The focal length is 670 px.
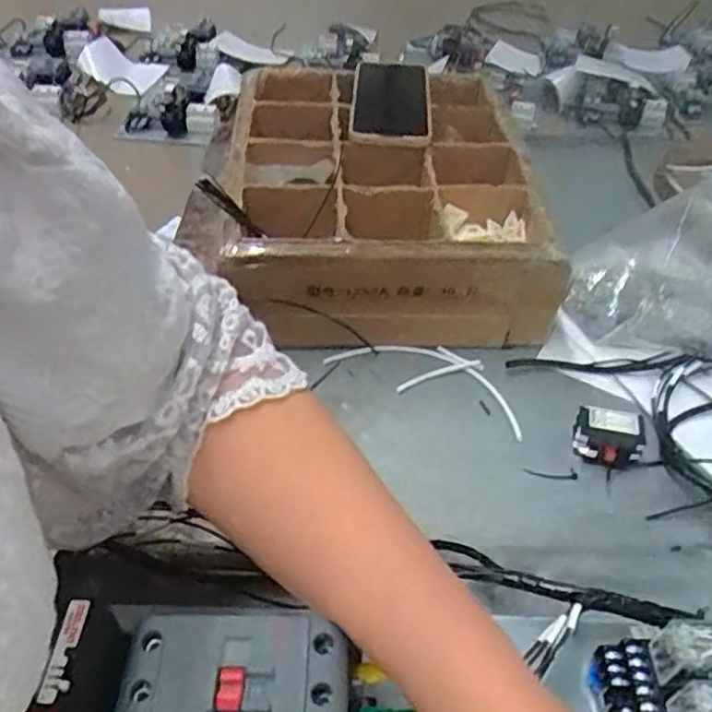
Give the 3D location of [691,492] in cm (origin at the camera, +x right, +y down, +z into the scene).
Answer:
(24.3, 9.9, 48.5)

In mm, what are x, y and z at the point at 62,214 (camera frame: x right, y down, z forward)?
(-97, -47, 221)

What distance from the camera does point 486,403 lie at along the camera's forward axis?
54.1cm

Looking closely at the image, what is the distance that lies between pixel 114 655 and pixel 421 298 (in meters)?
0.33

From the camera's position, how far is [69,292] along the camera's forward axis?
0.750ft

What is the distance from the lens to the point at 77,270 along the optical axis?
228 mm

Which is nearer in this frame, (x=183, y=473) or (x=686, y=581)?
(x=183, y=473)

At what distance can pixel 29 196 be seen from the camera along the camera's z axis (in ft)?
0.71

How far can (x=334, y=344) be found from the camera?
22.09 inches

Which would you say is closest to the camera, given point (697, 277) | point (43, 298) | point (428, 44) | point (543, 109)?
point (43, 298)

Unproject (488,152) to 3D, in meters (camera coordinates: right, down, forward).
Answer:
(0.124, -0.191, 0.628)

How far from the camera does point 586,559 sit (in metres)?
0.45

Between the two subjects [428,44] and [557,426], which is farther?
[428,44]

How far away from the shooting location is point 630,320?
0.58 m

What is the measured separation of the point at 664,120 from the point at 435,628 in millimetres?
2455

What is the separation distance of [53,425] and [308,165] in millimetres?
411

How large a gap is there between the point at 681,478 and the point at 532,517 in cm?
12.0

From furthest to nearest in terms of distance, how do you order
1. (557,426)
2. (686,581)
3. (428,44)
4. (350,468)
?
(428,44), (557,426), (686,581), (350,468)

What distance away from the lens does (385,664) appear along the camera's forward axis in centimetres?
27.2

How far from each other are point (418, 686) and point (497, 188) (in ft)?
1.44

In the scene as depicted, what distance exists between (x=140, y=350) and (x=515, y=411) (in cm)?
34.4

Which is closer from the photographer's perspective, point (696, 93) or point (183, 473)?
point (183, 473)

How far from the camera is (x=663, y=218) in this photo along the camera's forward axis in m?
0.62
